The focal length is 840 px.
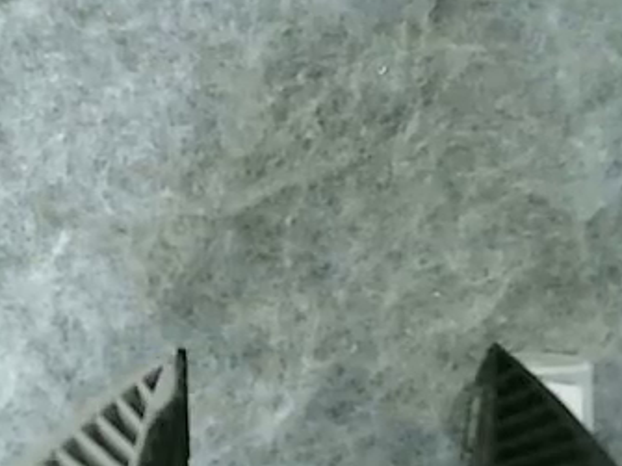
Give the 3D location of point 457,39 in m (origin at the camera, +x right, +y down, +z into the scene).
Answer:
(0.023, -0.031, 0.137)

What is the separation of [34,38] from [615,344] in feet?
0.349

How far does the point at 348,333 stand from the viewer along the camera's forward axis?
13.8 centimetres

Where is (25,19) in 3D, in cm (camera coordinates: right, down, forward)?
(-4.5, -3.4, 13.3)

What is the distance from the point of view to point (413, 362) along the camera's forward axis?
0.138 metres

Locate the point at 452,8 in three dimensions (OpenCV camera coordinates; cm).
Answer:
(2.2, -3.5, 13.7)

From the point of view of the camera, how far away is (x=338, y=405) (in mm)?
138

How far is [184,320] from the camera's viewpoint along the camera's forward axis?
13.6cm

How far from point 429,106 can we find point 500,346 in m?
0.041

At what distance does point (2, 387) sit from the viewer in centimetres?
13.5

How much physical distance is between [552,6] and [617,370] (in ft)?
0.197

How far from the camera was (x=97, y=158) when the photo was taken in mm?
135

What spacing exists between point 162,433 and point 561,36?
3.45 inches

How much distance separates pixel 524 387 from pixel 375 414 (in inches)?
1.06

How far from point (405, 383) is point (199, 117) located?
0.180 feet

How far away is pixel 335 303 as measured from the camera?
0.450 ft

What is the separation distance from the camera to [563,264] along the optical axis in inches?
5.47

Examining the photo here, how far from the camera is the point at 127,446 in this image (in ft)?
0.343
